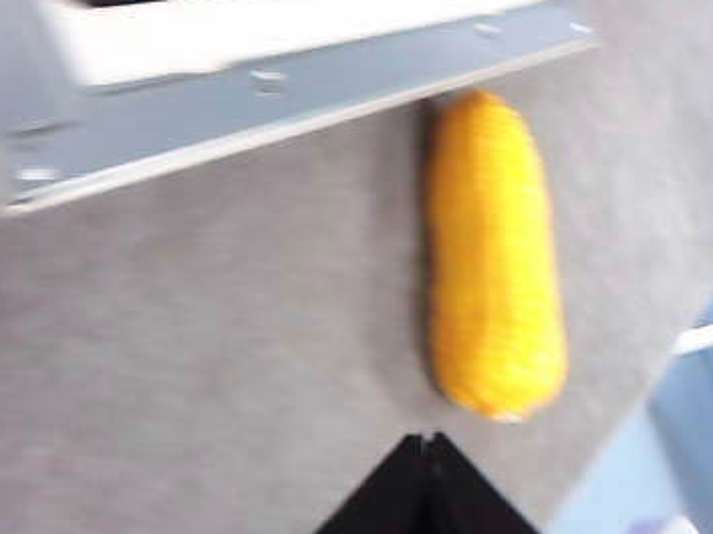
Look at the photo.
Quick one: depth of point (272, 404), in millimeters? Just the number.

290

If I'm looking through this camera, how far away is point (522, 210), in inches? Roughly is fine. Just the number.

14

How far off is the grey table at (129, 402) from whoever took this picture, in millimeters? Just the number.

255

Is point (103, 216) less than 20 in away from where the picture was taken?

yes

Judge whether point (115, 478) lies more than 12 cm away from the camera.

yes

